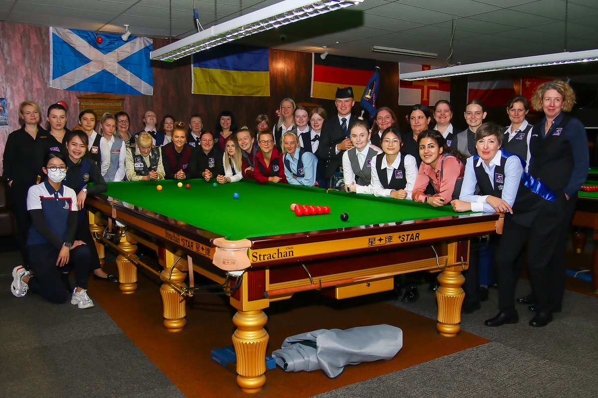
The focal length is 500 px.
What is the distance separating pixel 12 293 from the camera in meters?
4.39

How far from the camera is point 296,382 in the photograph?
2.74 metres

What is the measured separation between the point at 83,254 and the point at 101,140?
66.6 inches

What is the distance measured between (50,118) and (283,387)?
3.61m

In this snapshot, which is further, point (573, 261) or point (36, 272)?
point (573, 261)

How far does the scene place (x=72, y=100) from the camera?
6965mm

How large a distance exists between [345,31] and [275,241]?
532cm

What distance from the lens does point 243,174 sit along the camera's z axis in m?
5.70

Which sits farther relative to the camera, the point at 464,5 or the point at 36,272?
the point at 464,5

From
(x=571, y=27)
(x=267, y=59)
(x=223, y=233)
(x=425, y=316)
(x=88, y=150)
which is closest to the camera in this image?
(x=223, y=233)

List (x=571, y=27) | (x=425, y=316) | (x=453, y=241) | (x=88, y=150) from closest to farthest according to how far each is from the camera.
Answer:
(x=453, y=241)
(x=425, y=316)
(x=88, y=150)
(x=571, y=27)

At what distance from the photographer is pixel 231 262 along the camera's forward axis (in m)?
2.30

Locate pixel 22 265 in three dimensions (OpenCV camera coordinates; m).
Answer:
(-2.93, 0.70, 5.32)

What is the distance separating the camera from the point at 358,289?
2893 millimetres

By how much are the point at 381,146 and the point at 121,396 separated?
2.62m

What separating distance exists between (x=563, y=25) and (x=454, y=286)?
5.03 m

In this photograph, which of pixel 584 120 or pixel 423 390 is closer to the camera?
pixel 423 390

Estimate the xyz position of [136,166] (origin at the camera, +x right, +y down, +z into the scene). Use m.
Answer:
(-1.79, -0.36, 5.54)

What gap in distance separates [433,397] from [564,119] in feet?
7.51

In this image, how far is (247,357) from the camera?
260 centimetres

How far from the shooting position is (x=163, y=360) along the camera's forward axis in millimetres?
3033

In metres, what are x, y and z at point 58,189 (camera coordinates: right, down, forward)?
(-2.03, -0.08, 4.23)

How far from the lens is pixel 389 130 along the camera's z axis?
4035 millimetres
